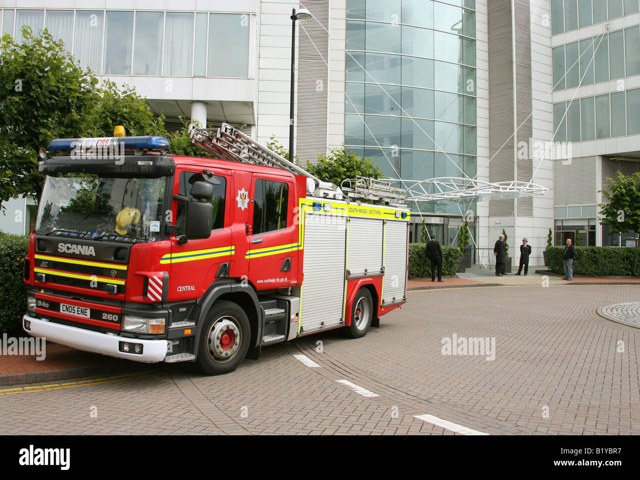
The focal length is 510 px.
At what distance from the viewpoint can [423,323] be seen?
37.1 ft

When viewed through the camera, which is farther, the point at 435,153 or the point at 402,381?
the point at 435,153

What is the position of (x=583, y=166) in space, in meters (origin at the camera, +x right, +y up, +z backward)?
(17.57, 4.88, -33.83)

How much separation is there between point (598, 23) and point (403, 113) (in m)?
15.2

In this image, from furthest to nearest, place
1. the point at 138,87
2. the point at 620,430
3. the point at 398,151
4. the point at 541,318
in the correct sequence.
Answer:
the point at 398,151
the point at 138,87
the point at 541,318
the point at 620,430

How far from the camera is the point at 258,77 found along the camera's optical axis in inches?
1020

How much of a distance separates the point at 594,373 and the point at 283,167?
5674 mm

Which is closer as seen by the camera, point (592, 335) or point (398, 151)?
point (592, 335)

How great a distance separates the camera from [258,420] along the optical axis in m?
4.84

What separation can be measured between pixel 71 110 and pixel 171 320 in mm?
5076

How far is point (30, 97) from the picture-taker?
8291mm

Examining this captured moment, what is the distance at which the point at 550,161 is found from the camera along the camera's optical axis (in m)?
34.9

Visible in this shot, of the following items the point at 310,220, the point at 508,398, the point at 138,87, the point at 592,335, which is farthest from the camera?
the point at 138,87

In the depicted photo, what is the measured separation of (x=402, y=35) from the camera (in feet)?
99.2

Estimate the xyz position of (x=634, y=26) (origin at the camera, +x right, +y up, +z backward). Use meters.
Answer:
(19.72, 13.37, -31.79)

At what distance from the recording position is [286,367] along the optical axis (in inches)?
281

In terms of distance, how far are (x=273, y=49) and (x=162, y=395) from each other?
81.6 ft

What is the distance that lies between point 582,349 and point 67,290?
803 cm

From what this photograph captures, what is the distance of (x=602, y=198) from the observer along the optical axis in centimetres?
3240

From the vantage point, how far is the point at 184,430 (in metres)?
4.52

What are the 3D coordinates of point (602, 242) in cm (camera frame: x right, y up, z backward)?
(1820, -18, -3268)

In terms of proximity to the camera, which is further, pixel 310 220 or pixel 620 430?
pixel 310 220

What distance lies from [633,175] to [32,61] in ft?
90.2
